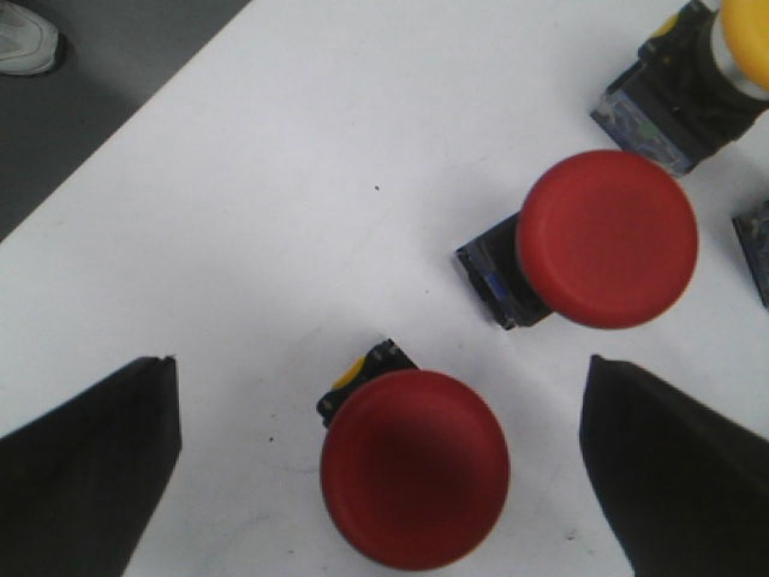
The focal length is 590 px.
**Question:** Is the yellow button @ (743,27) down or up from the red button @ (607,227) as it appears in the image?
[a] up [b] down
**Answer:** a

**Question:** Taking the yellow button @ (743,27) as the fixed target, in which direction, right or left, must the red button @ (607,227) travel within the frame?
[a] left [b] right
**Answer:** b

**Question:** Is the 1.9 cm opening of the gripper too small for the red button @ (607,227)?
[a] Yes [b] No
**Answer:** a

